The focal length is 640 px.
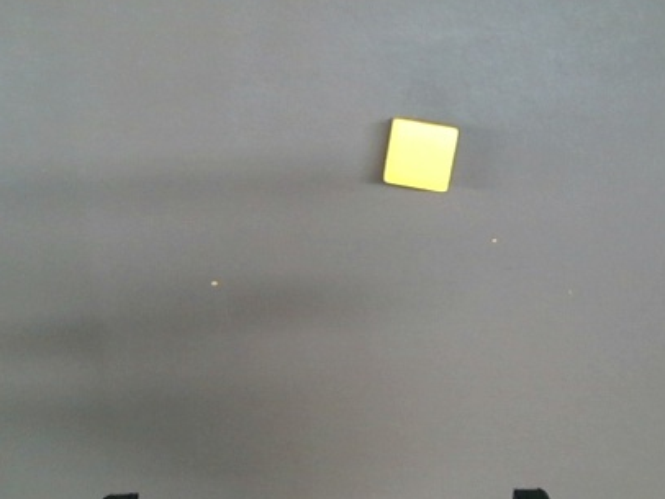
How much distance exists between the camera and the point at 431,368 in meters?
0.568

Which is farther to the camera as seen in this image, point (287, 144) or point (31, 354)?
point (31, 354)

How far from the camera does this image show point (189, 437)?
1.979 ft

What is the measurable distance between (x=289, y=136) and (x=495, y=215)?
0.185 m

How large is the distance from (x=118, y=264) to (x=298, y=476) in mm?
260

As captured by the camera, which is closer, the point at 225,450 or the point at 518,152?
the point at 518,152

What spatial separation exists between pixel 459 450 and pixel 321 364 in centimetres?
15.5

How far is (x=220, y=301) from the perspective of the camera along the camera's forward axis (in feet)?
1.865

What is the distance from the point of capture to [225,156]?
0.538 m

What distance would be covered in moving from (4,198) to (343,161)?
29.5 cm

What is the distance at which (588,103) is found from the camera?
1.651ft

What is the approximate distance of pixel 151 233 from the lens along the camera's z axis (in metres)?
0.559

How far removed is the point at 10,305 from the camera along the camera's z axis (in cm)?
58.5

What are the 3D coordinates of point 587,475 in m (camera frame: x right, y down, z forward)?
(0.242, 0.215, 0.580)

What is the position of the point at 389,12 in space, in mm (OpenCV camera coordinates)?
(45, -186, 501)

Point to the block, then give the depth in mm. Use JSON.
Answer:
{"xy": [423, 152], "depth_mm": 485}

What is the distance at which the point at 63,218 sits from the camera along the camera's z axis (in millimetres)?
562

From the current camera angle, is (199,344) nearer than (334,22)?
No
